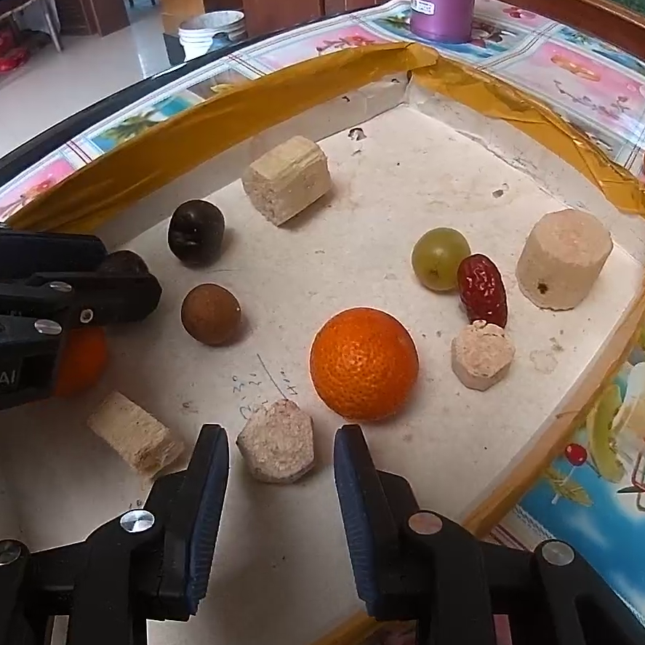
If you crop this photo from the top edge downward, is the chunk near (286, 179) the last of the two to be cut away, compared with the wrinkled red date?
no
Ranking the objects by how close they appear to the image's bottom edge, closest first, does the chunk rank above the wrinkled red date?
no
Moving a pointer leftward across the image, is the green grape near (443, 248) reached after the chunk?
no
If I exchange the positions of the chunk and the wrinkled red date, which way does the chunk travel in this photo, right or left?
right
If the camera swivels sideways, in which direction, right or left, does the wrinkled red date get centred before it is lost?
right
